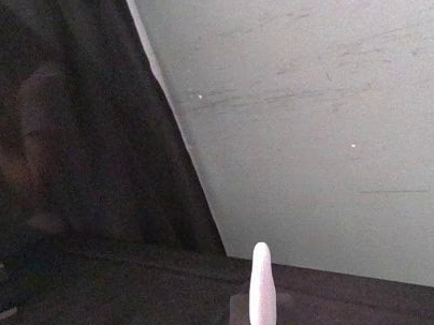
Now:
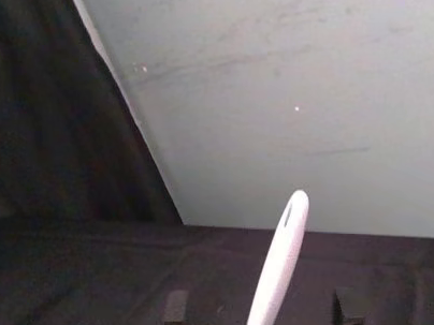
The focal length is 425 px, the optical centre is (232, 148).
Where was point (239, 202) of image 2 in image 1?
[284, 233]
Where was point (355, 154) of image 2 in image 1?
[411, 196]
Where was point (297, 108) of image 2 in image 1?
[353, 145]
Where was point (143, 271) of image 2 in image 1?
[201, 304]
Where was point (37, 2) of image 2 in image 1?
[102, 28]
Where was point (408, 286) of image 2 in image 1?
out of view
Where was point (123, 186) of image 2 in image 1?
[169, 209]
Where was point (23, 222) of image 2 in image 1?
[74, 239]
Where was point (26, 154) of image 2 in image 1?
[80, 173]
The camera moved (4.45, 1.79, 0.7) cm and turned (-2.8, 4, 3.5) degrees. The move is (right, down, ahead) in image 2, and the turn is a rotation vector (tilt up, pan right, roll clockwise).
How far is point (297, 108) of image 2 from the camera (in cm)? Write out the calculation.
Match in image 1: (353, 145)
Lens distortion: small
With the camera's turn undone = (353, 145) rotated by (2.8, -4, -3.5) degrees = (321, 118)
Shift in x = 321 - 297 = 24 px
Pixels from centre = 321 - 232 = 89 px
Depth = (focal length · move right - pixels from centre · move ahead) / shift = (425 · 4.45 - 89 · 0.7) / 24 = (1891.25 - 62.3) / 24 = 1828.95 / 24 = 76.2 cm
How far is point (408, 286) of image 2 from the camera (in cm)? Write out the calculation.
Match in image 1: out of view, so can't triangulate
Depth ≈ 33.6 cm
